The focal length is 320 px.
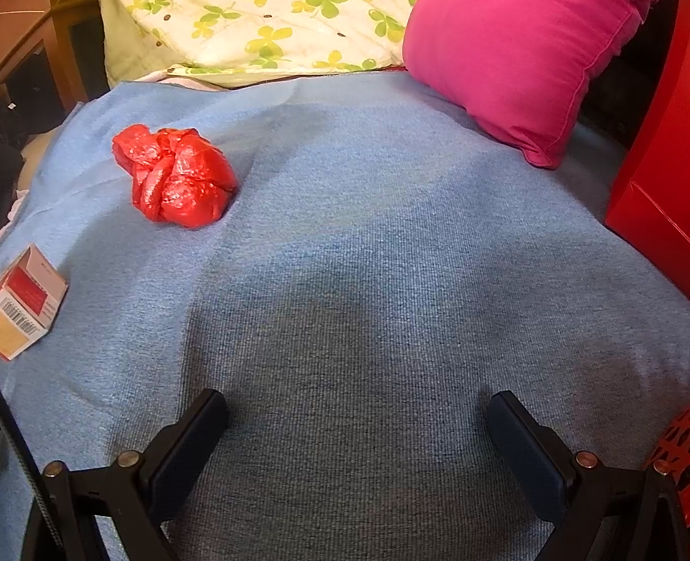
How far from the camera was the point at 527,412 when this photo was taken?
79 millimetres

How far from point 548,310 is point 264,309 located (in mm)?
129

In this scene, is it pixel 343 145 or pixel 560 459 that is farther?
pixel 343 145

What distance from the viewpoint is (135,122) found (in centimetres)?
37.0

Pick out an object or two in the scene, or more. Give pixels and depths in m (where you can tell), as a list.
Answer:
- carton (22, 308)
- red bag (178, 180): 0.155 m
- magenta pillow (528, 37)

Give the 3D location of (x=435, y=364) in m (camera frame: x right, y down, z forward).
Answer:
(0.034, 0.031, 0.111)

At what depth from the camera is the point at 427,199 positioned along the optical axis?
0.561 feet

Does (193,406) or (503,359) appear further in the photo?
(503,359)

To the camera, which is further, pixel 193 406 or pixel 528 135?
pixel 528 135

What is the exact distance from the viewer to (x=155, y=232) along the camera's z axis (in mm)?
181

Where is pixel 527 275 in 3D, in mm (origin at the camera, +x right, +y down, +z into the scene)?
(90, -4, 137)

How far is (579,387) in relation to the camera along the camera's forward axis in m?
0.098

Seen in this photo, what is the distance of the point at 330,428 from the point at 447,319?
6.3 cm

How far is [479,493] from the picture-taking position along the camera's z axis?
7.9cm

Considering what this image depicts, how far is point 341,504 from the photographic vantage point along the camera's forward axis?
8.2 cm

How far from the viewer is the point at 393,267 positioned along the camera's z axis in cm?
14.0

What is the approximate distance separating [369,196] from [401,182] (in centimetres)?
2.5

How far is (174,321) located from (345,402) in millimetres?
86
